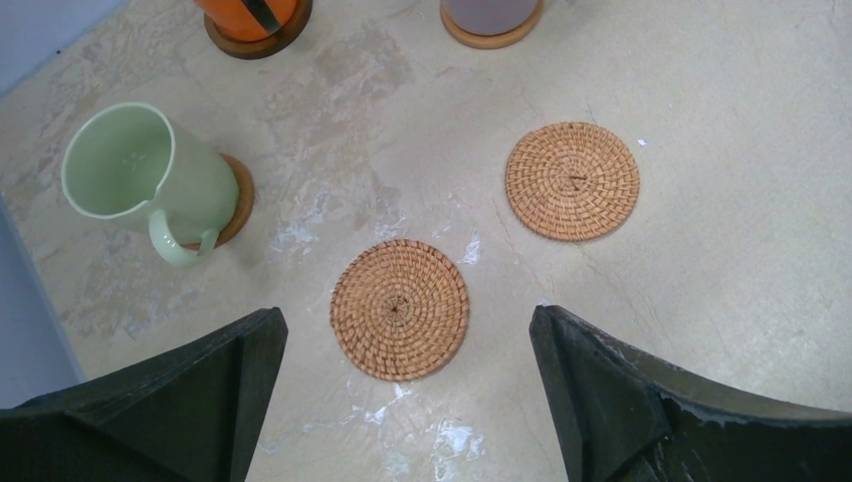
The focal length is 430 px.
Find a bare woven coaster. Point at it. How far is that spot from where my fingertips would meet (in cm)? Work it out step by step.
Where the fingertips would meet: at (409, 318), depth ≈ 14.8 cm
Bare woven coaster: at (400, 306), depth ≈ 32.9 cm
Ahead = object depth − fingertip depth = 32.9 − 14.8 = 18.1 cm
Right of the fingertips ≈ -1.7 cm
Down from the fingertips ≈ 2.2 cm
Total distance = √(ahead² + right² + down²) = √(18.1² + (-1.7)² + 2.2²) = 18.3 cm
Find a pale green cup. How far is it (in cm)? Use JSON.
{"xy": [137, 156], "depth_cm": 33.7}
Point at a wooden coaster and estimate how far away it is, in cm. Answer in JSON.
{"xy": [249, 50], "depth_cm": 40.4}
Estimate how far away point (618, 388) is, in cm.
8.8
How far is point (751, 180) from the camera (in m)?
0.313
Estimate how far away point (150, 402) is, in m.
0.078
